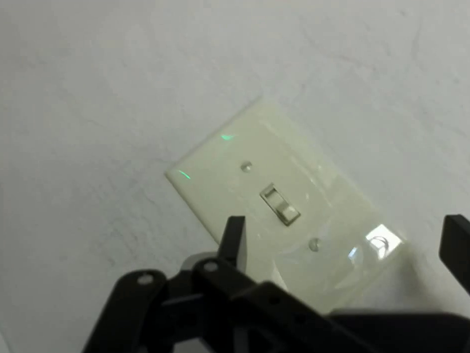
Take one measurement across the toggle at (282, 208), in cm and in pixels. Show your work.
Real size ~ 2.5 cm
Endpoints: (264, 188), (293, 220)
Apparent size = sqrt((293 - 264)**2 + (220 - 188)**2) = 43 px
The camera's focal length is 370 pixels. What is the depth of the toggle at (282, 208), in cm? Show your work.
Distance = focal length * real size / apparent size = 370 * 2.5 / 43 = 21.5 cm
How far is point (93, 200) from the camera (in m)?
0.220
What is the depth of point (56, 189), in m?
0.224
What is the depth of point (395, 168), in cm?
20.7
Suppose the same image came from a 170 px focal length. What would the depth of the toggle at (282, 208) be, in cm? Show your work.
Distance = focal length * real size / apparent size = 170 * 2.5 / 43 = 9.9 cm
